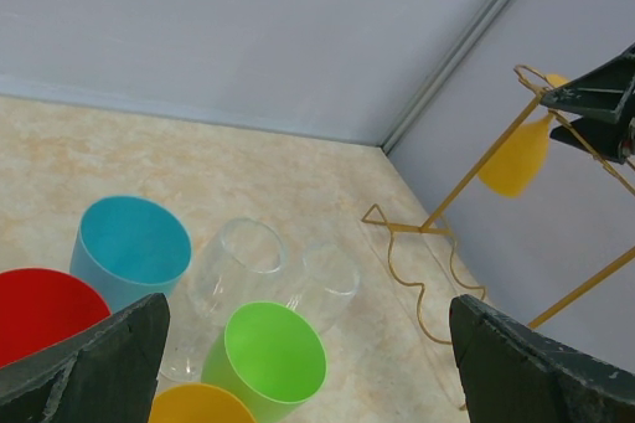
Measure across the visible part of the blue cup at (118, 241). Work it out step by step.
Actual size ≈ 8.6 cm
Opposite edges: (85, 211), (171, 289)
Size in the image = sqrt((171 - 85)^2 + (289 - 211)^2) = 116 px
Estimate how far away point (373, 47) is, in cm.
87.3
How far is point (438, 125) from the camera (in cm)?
102.6
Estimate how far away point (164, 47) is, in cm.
69.6
